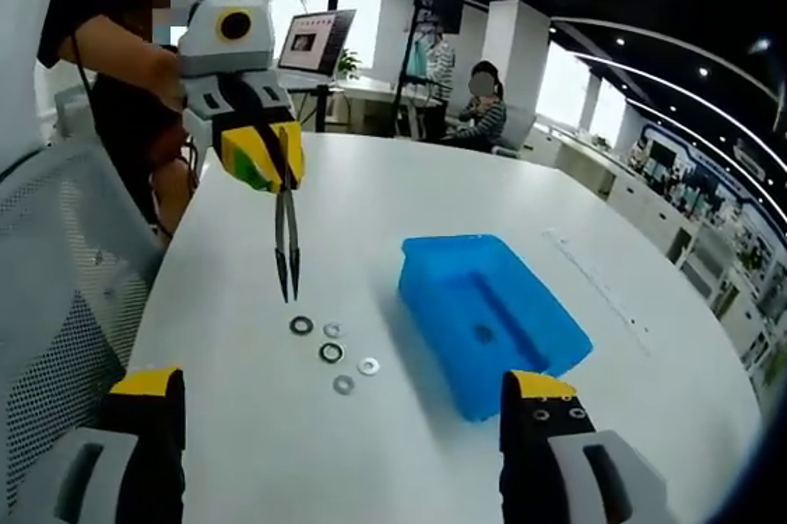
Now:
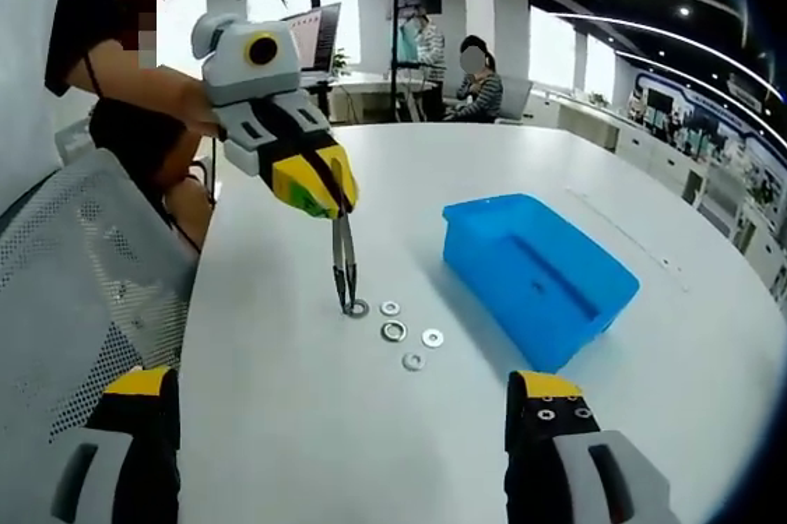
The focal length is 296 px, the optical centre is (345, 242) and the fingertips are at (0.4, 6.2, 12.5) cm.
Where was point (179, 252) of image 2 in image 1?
[148, 238]
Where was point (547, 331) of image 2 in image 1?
[487, 378]
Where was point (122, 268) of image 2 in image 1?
[94, 245]
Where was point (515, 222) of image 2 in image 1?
[478, 262]
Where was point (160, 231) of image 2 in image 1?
[132, 216]
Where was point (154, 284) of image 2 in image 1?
[122, 263]
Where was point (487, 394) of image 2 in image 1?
[413, 429]
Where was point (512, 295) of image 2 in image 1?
[459, 337]
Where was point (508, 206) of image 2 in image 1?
[473, 245]
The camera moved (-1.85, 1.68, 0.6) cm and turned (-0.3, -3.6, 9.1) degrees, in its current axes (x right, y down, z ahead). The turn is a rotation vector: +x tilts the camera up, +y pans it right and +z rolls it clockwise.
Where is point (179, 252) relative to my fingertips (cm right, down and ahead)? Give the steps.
Same point in image 1: (148, 238)
Lens distortion: too large to triangulate
Depth ≈ 27.3 cm
Right of the camera ≈ -17.2 cm
Down from the camera ≈ 1.1 cm
Offset = (right, down, depth) - fingertips = (-17.2, 1.1, 27.3) - (0.4, 6.2, 12.5) = (-17.6, -5.1, 14.8) cm
Is that point where the fingertips would close? no
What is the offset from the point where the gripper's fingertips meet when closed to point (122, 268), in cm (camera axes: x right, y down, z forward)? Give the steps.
Same point in image 1: (94, 245)
Lens distortion: too large to triangulate
Depth ≈ 21.0 cm
Right of the camera ≈ -20.1 cm
Down from the camera ≈ 2.4 cm
Offset = (right, down, depth) - fingertips = (-20.1, 2.4, 21.0) - (0.4, 6.2, 12.5) = (-20.5, -3.8, 8.5) cm
Is that point where the fingertips would close? no
